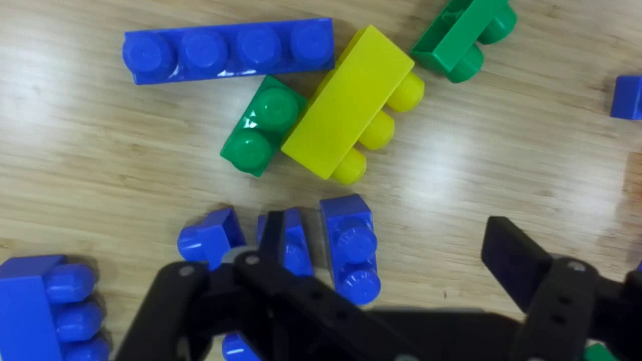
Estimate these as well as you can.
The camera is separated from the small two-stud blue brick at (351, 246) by 234 mm.
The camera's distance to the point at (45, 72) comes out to 236 mm.
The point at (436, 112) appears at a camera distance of 273 mm.
